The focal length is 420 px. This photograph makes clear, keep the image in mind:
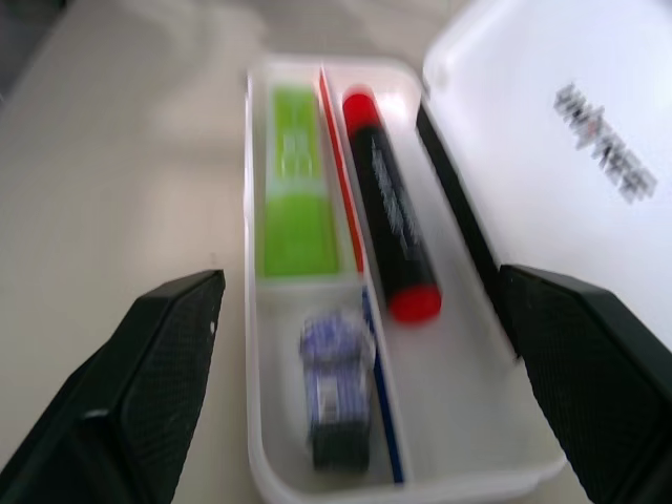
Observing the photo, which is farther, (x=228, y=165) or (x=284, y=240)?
(x=228, y=165)

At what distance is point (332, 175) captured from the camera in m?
0.175

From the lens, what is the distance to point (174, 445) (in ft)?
0.231

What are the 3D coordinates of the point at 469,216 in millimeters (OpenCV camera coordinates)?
(55, -14, 164)

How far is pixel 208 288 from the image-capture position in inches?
3.51

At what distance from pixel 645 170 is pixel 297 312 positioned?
113 millimetres

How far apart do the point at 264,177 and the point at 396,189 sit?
0.055 meters

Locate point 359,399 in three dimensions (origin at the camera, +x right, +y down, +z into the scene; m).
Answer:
(0.008, 0.042, 0.119)

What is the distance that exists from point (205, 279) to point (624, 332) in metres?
0.077

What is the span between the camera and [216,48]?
0.829 feet

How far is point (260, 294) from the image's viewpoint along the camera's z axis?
145 mm

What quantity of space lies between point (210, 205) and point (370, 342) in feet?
0.295

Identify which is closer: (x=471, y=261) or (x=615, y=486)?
(x=615, y=486)

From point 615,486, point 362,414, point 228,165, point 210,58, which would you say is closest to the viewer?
point 615,486

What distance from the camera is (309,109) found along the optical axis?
19.4 cm

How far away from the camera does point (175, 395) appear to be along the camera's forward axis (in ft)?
0.232

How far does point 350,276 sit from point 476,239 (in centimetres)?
5.3

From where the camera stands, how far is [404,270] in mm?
138

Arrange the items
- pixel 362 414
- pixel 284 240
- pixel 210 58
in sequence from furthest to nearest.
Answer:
pixel 210 58 > pixel 284 240 > pixel 362 414

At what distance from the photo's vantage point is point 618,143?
12.3 cm

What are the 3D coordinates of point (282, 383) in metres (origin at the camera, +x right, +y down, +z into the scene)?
(-0.015, 0.040, 0.128)

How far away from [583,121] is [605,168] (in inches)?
0.73

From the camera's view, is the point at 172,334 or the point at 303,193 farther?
the point at 303,193
